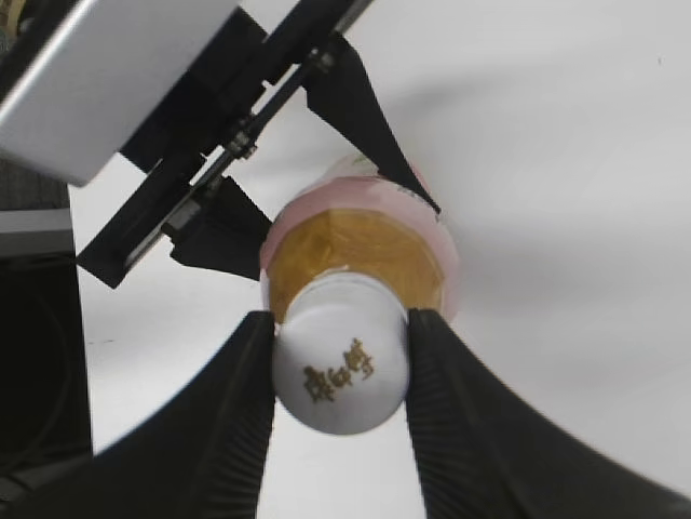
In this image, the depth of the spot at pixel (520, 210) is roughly 33 centimeters.
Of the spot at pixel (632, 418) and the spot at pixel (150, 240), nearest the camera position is the spot at pixel (150, 240).
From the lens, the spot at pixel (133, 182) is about 37 centimeters away.
